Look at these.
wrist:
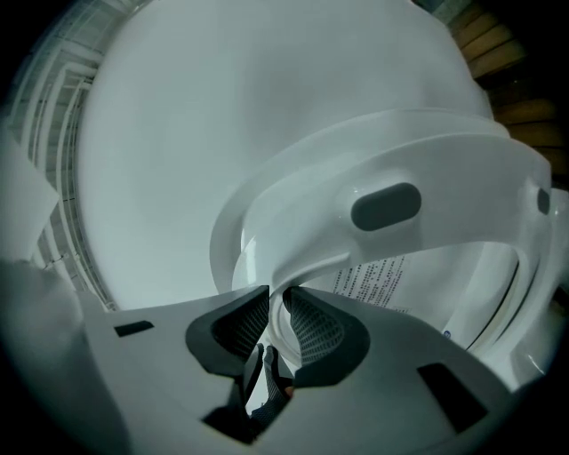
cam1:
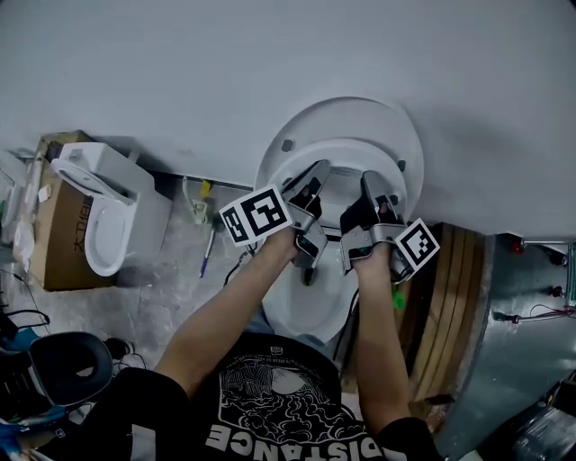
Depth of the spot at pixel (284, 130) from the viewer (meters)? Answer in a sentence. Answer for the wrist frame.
Seen from the camera, the spot at pixel (284, 130) lies at a depth of 0.187 meters.
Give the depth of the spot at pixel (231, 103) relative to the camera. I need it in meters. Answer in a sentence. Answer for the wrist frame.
Measured from the camera, the spot at pixel (231, 103) is 0.182 meters away.
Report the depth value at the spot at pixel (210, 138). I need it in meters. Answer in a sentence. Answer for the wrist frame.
In camera coordinates, the spot at pixel (210, 138) has a depth of 0.205 meters.
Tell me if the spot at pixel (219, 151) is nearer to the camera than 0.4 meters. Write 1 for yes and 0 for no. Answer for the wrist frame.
1
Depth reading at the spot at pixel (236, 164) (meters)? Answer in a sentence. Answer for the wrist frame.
The spot at pixel (236, 164) lies at roughly 0.213 meters from the camera.
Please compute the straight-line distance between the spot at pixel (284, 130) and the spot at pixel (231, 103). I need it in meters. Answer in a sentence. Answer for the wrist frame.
The estimated distance from the spot at pixel (231, 103) to the spot at pixel (284, 130) is 0.115 meters.
